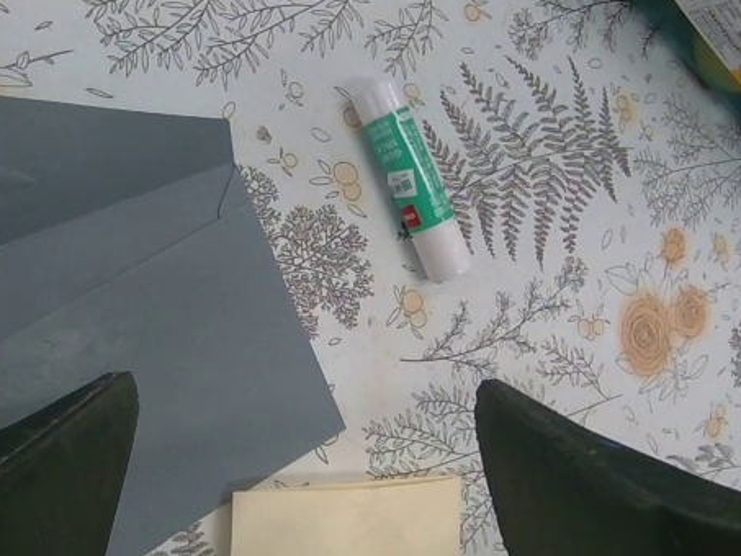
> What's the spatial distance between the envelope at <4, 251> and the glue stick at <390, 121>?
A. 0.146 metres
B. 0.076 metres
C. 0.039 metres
A
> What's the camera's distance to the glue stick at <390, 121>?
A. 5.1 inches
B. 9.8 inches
B
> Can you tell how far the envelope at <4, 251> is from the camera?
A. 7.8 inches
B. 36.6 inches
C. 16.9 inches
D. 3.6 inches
A
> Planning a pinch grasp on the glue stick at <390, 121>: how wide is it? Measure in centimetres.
1.9 centimetres.
